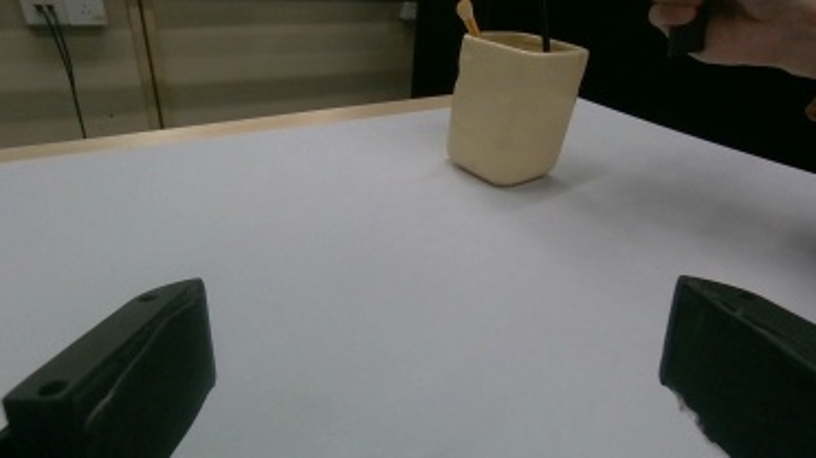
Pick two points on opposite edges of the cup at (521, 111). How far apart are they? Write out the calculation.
Real size: about 9.8 cm
Opposite edges: (454, 95), (567, 123)
Size in the image = sqrt((567 - 454)^2 + (123 - 95)^2) = 116 px
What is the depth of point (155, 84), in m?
1.370
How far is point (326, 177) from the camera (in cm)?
39.9
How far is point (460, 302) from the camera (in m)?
0.275
